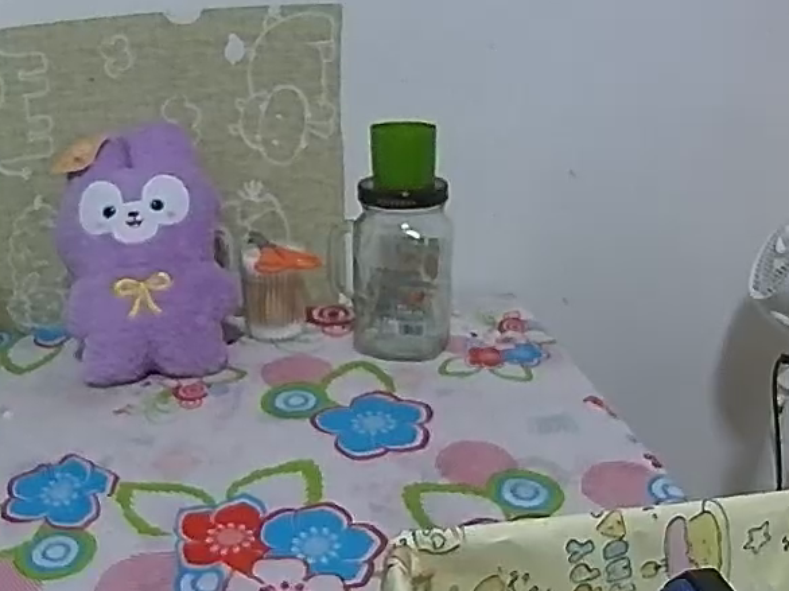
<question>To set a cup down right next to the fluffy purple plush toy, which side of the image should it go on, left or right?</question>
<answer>Left</answer>
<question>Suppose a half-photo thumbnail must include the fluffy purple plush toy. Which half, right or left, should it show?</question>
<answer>Left</answer>
